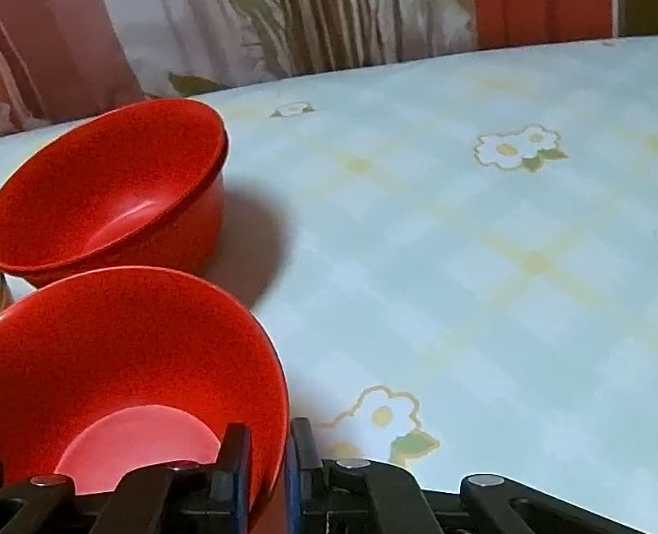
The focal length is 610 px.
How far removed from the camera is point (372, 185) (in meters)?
0.289

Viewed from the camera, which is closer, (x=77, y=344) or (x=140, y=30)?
(x=77, y=344)

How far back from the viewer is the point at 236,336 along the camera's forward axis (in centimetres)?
16.3

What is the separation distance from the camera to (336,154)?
314mm

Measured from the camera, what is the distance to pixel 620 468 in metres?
0.165

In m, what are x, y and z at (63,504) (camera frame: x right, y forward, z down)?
(-0.039, 0.080, 0.035)

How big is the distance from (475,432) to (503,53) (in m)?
0.276

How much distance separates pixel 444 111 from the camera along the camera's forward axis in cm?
32.7

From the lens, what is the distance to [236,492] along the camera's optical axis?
0.322 feet

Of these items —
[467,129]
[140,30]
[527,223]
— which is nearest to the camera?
[527,223]

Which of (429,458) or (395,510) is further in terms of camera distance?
(429,458)

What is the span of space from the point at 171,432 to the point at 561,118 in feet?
0.805

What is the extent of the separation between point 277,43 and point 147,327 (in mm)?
334

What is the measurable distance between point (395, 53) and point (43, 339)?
34.7cm

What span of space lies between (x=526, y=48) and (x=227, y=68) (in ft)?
0.774

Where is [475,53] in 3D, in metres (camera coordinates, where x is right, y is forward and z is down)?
(0.100, 0.387, -0.142)

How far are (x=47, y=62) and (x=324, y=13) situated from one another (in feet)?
0.839

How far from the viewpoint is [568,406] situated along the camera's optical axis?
0.185 meters

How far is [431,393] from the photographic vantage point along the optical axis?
201 millimetres

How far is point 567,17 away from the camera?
38.9 cm

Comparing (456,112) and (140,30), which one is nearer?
(456,112)

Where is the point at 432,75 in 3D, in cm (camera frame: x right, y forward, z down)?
(6.5, 36.1, -11.7)

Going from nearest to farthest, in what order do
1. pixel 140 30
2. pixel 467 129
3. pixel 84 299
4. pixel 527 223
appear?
1. pixel 84 299
2. pixel 527 223
3. pixel 467 129
4. pixel 140 30
